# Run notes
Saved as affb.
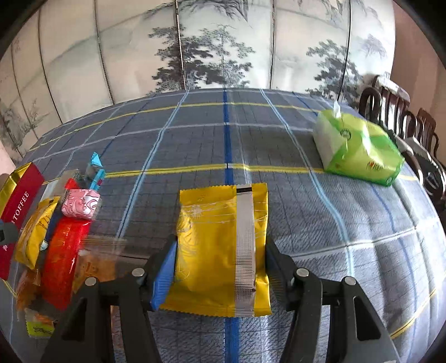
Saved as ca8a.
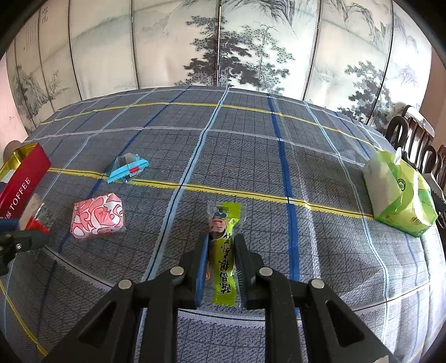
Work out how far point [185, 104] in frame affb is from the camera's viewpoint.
344mm
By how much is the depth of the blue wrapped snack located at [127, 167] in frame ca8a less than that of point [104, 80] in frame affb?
550mm
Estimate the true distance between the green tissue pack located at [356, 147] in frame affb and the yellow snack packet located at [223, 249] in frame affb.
188mm
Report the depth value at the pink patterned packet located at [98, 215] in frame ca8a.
111mm
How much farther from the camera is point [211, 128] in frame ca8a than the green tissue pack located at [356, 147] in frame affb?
91mm
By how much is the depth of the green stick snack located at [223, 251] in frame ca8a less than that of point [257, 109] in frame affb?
205mm
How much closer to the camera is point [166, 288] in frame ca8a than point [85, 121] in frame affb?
315mm
